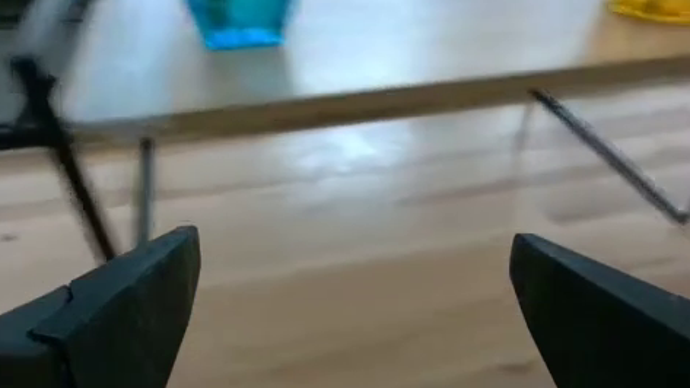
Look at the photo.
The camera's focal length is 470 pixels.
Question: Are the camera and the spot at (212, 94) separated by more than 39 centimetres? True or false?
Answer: false

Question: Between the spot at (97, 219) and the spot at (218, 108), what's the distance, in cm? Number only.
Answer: 8.3

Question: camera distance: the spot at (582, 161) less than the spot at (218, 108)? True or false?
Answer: false

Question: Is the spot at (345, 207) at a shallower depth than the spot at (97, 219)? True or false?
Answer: false

